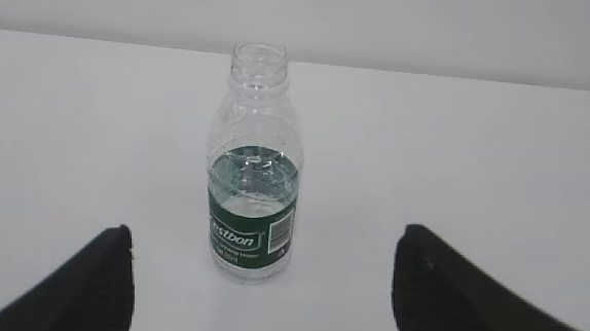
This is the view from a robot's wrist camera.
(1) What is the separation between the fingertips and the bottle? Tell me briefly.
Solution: The straight-line distance between the gripper tips and the bottle is 156 mm.
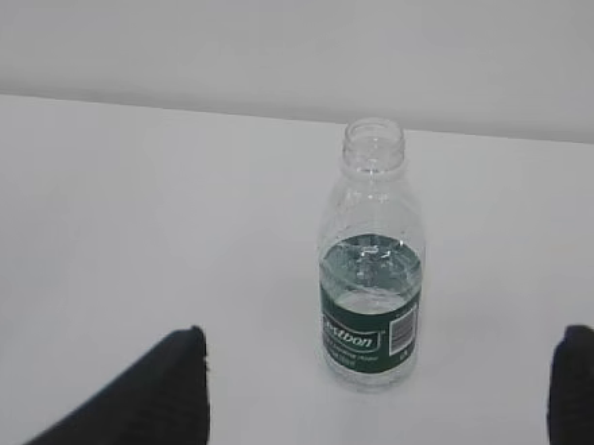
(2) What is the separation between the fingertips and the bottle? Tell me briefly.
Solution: The straight-line distance between the gripper tips and the bottle is 206 mm.
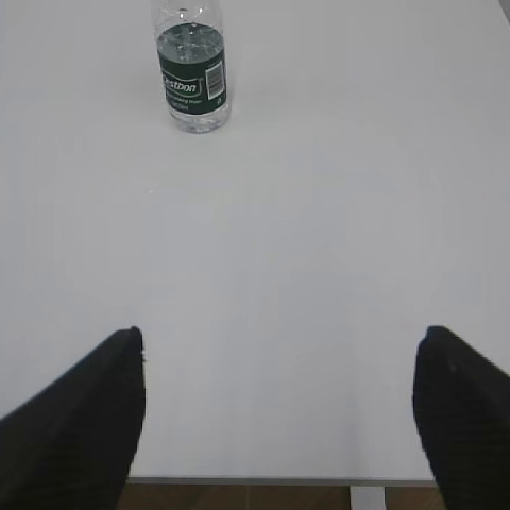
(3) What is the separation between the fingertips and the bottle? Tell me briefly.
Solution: The straight-line distance between the gripper tips and the bottle is 358 mm.
